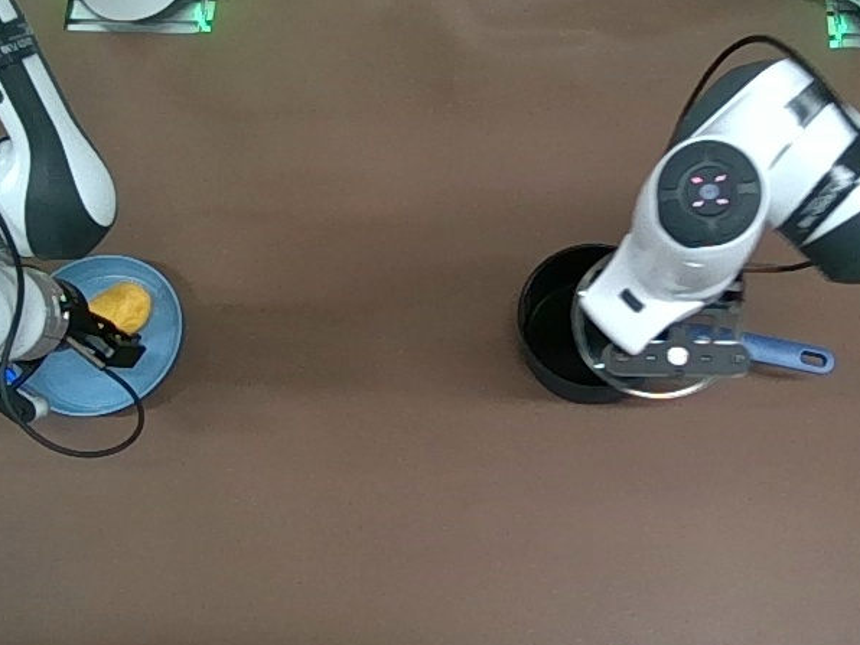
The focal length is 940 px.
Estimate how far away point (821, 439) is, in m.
1.08
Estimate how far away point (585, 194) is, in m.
1.18
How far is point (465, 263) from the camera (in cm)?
114.8
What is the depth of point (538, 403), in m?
1.09
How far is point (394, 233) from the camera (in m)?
1.16
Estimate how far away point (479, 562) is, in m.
1.03
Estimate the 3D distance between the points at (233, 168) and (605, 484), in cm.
60.9
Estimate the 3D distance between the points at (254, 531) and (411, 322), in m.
0.30
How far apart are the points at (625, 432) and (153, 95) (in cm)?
74.6
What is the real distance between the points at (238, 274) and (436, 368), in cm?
27.2
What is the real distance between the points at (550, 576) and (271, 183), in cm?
59.4
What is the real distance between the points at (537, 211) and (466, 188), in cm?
9.4
